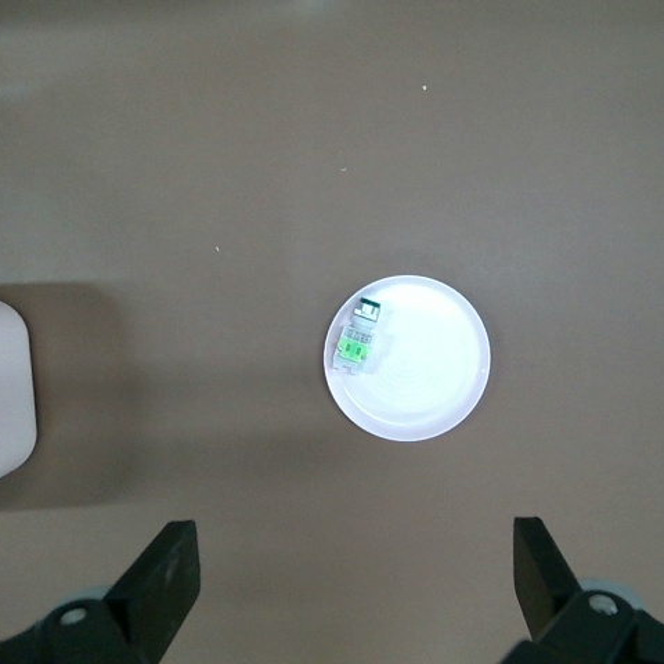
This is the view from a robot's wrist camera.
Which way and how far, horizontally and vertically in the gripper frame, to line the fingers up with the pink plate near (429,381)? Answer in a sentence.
In the tool frame, pointing the fingers straight at the pink plate near (429,381) calls for a shift of 2.3 in to the right and 1.8 in down.
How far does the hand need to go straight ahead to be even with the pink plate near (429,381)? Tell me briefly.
17.4 in forward.
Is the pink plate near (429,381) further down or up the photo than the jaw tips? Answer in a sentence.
The pink plate near (429,381) is further up in the photo.
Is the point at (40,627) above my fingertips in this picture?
No.
